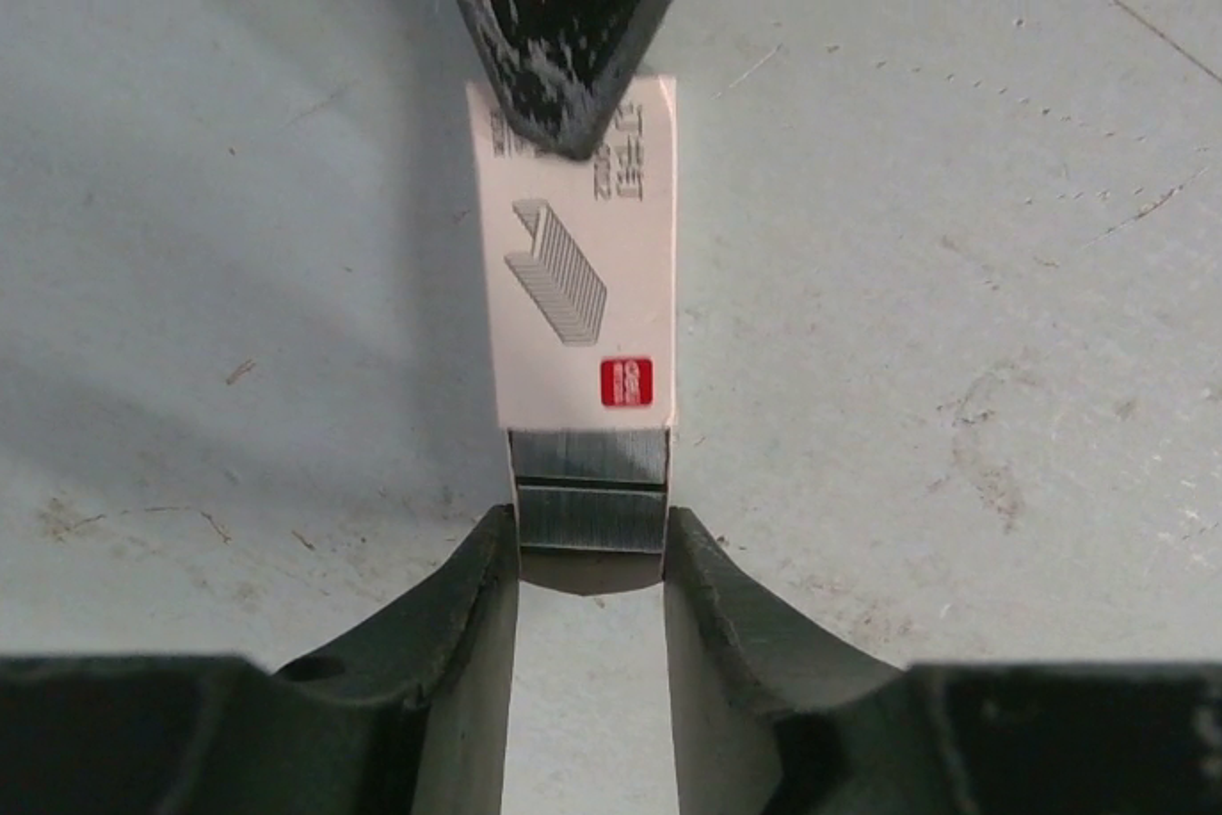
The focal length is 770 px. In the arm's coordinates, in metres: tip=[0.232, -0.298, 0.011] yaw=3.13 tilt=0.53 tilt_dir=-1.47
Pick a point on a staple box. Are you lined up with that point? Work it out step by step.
Staple box: pixel (575, 232)
Spot straight below the gripper: (593, 519)
Offset right in the picture: about -0.001 m
Offset up in the picture: about 0.056 m
Picture right, in the arm's axes = (cos(yaw), sin(yaw)) = (cos(3.13), sin(3.13)) = (-1.000, 0.012)
Picture up, in the arm's axes = (-sin(yaw), cos(yaw)) = (-0.012, -1.000)
Move = offset right * picture right + offset up * picture up = -0.001 * (-1.000, 0.012) + 0.056 * (-0.012, -1.000) = (0.000, -0.056) m
New position = tip + move = (0.232, -0.298) + (0.000, -0.056) = (0.232, -0.354) m
Distance to move = sqrt(0.000^2 + (-0.056)^2) = 0.056 m
Lined up (within 0.02 m)? 0.056 >= 0.02, so no
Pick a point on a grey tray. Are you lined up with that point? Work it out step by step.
Grey tray: pixel (587, 479)
Spot straight below the gripper: (593, 519)
Offset right in the picture: about 0.001 m
Offset up in the picture: about 0.014 m
Picture right, in the arm's axes = (cos(yaw), sin(yaw)) = (cos(3.13), sin(3.13)) = (-1.000, 0.012)
Picture up, in the arm's axes = (-sin(yaw), cos(yaw)) = (-0.012, -1.000)
Move = offset right * picture right + offset up * picture up = 0.001 * (-1.000, 0.012) + 0.014 * (-0.012, -1.000) = (-0.001, -0.014) m
New position = tip + move = (0.232, -0.298) + (-0.001, -0.014) = (0.231, -0.312) m
Distance to move = sqrt((-0.001)^2 + (-0.014)^2) = 0.014 m
Lined up (within 0.02 m)? 0.014 < 0.02, so yes
